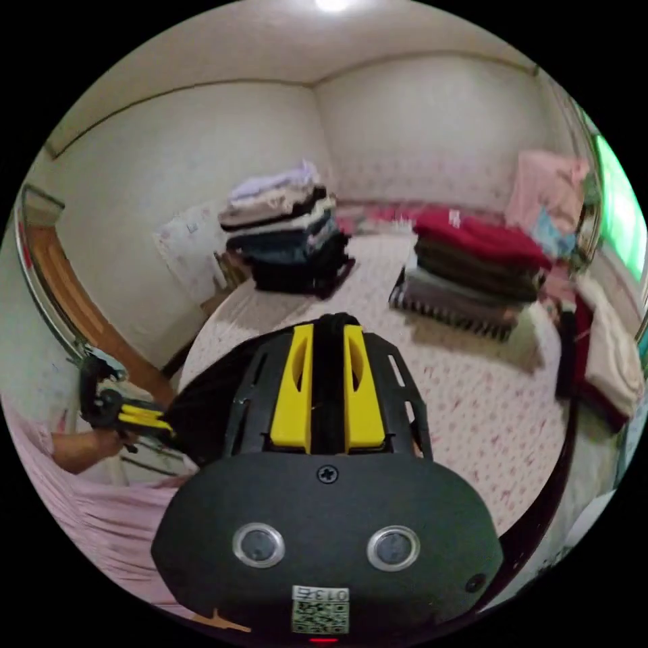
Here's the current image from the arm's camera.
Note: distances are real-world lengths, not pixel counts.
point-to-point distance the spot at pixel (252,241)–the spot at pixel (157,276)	1.8 meters
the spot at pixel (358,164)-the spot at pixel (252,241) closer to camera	The spot at pixel (252,241)
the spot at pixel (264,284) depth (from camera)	0.8 meters
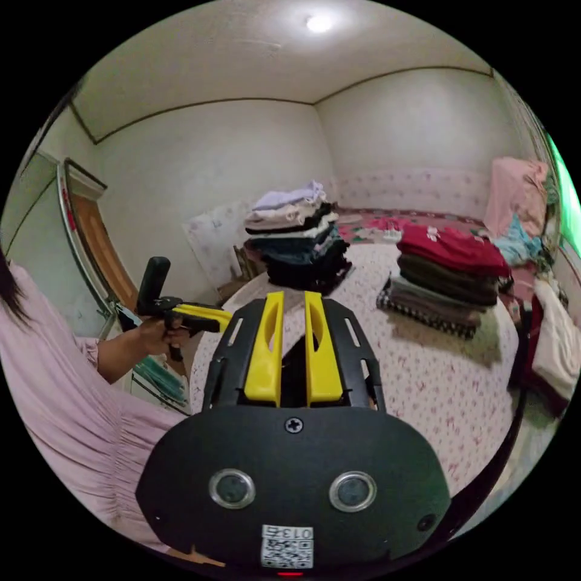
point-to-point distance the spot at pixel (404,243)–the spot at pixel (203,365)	0.9 meters
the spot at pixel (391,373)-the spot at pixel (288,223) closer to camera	The spot at pixel (391,373)
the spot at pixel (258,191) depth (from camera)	2.2 meters
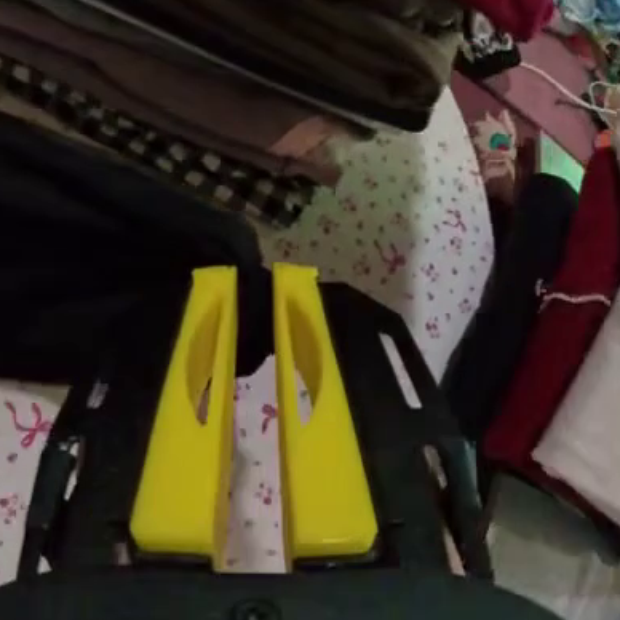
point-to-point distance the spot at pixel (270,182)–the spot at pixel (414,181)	0.2 meters
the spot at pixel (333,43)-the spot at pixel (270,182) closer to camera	The spot at pixel (333,43)
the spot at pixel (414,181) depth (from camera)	0.5 meters
